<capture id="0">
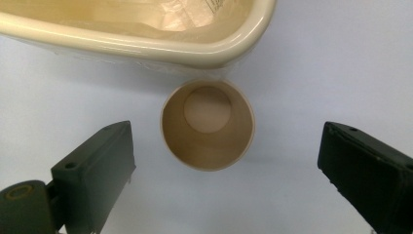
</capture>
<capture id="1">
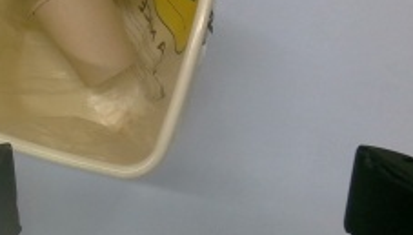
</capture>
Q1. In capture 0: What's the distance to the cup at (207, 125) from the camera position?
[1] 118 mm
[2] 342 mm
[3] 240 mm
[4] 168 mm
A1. [3] 240 mm

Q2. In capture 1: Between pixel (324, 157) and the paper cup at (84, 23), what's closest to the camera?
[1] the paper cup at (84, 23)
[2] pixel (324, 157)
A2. [1] the paper cup at (84, 23)

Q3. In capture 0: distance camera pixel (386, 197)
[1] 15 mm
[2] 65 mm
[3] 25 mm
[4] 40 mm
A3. [2] 65 mm

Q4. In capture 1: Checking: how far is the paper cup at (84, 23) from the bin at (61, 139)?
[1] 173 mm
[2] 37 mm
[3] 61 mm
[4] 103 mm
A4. [4] 103 mm

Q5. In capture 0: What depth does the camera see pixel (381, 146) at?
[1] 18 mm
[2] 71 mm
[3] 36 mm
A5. [2] 71 mm

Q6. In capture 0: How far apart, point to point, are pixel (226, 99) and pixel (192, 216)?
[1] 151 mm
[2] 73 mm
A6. [1] 151 mm

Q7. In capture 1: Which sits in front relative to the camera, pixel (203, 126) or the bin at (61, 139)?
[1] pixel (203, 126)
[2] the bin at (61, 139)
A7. [2] the bin at (61, 139)

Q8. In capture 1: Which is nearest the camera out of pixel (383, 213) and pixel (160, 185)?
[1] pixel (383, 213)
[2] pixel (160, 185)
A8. [1] pixel (383, 213)

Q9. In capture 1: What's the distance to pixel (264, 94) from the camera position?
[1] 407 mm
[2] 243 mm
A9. [1] 407 mm

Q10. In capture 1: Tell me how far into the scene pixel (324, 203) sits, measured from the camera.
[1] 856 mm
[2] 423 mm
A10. [2] 423 mm

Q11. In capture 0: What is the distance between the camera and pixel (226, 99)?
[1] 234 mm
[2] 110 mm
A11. [1] 234 mm

